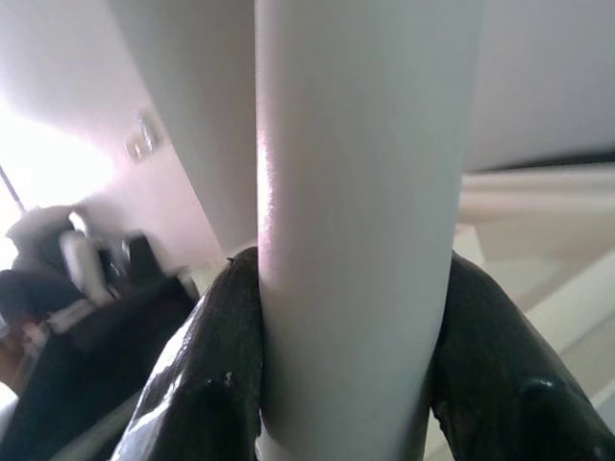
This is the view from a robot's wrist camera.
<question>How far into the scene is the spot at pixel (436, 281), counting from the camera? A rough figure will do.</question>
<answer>7 centimetres</answer>
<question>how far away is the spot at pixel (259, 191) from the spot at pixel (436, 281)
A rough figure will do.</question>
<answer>3 centimetres</answer>
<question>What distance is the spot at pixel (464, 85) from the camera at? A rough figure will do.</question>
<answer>6 centimetres</answer>
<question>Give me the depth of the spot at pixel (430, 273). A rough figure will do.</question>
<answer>6 centimetres</answer>
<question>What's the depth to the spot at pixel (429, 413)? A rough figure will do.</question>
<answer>7 centimetres</answer>
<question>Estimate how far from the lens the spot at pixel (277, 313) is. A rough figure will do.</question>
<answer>7 centimetres</answer>
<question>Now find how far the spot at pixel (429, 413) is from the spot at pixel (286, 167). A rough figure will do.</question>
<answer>5 centimetres</answer>
